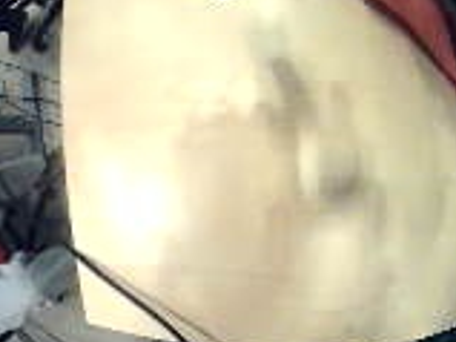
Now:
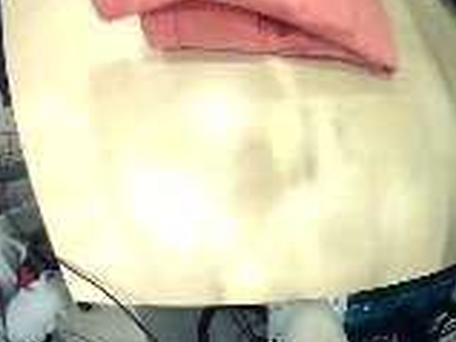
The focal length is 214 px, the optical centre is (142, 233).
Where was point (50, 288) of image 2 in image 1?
[22, 276]
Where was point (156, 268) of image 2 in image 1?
[281, 295]
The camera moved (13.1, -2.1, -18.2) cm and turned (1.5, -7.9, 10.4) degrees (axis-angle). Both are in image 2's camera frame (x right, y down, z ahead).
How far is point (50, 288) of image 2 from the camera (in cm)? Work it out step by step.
Match in image 1: (22, 276)
Lens distortion: too large to triangulate
Depth by eye ≈ 79.0 cm
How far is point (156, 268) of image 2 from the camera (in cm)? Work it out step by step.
Match in image 1: (281, 295)
Lens distortion: too large to triangulate
Depth by eye ≈ 32.7 cm
